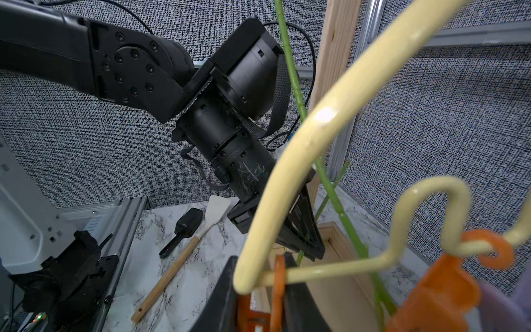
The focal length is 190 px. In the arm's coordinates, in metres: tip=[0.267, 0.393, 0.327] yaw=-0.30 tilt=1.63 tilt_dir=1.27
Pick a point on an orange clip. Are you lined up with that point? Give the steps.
Orange clip: at (276, 287)
Spot straight below the gripper: below the image
Gap right in the image: about 0.006 m
Gap up in the image: about -0.021 m (measured parallel to the ground, though from here the point appears above the landing spot)
Image right, in the arm's axes = (cos(yaw), sin(yaw)) = (cos(-0.30), sin(-0.30)) = (0.955, -0.296)
Image up, in the arm's axes = (-sin(yaw), cos(yaw)) = (0.296, 0.955)
Move = gap right * image right + gap up * image up = 0.006 * (0.955, -0.296) + (-0.021) * (0.296, 0.955) = (0.000, -0.022) m
Goal = tip + move = (0.267, 0.393) + (0.000, -0.022) = (0.267, 0.371) m
Distance to move = sqrt(0.000^2 + (-0.022)^2) = 0.022 m
Lined up (within 0.02 m)? 0.022 >= 0.02, so no
